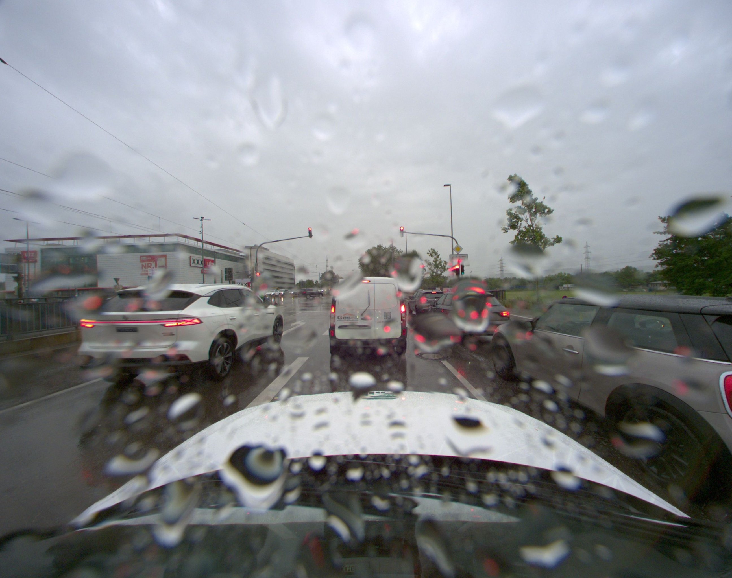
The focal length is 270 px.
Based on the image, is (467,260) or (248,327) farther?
(467,260)

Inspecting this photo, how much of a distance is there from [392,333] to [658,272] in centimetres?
4429

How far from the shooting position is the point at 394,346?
585 centimetres

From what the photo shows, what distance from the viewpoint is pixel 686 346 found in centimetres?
207

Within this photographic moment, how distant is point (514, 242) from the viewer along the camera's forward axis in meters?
18.3

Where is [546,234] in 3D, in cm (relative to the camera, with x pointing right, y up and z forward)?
(979, 295, 1533)

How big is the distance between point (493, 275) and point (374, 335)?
1932 cm

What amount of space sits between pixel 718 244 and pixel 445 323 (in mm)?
38483

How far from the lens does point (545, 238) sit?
15.6 m

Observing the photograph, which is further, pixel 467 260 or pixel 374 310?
pixel 467 260

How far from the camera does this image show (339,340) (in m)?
5.82

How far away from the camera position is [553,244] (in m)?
15.4

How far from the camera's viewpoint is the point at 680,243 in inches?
1249

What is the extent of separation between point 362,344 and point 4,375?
317 inches

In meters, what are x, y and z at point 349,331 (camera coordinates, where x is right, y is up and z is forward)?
(-0.47, -0.93, 5.84)

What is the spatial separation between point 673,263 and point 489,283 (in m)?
25.4

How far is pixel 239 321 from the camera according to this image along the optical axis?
5.21 m

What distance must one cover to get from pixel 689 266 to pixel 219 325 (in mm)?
43270

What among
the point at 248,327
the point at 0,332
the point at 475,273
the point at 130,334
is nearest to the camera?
the point at 130,334

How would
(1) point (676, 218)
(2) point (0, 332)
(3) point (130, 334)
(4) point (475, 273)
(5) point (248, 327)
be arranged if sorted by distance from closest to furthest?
(3) point (130, 334) → (5) point (248, 327) → (2) point (0, 332) → (4) point (475, 273) → (1) point (676, 218)

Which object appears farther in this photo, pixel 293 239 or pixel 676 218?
pixel 676 218

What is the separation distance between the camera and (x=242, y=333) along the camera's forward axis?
531 cm

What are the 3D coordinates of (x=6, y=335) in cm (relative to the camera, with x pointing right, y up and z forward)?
(-836, -108, 627)
